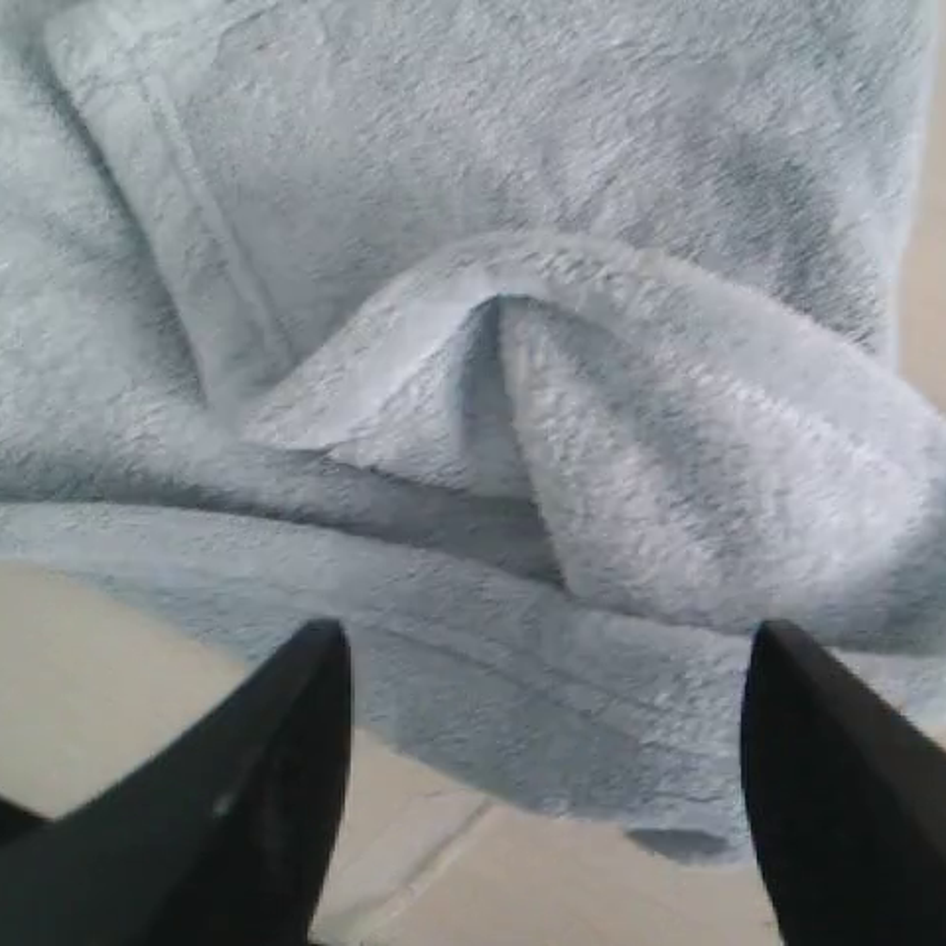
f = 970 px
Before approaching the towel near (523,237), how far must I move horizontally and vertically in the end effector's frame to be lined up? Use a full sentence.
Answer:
To center the towel near (523,237) on the tool axis, the gripper moves 5 millimeters left and 38 millimeters up.
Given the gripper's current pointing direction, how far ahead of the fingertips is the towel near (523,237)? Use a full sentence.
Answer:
Counting only the direction the gripper points, the towel near (523,237) is ahead of the jaw tips by 109 millimeters.
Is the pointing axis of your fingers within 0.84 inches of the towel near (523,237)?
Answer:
No
